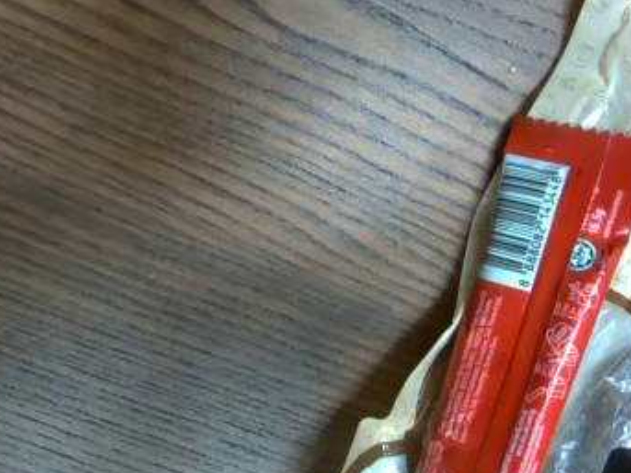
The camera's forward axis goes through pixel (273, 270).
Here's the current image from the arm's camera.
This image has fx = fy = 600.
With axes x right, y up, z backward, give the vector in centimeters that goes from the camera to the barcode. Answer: 6.5, 2.3, -15.0
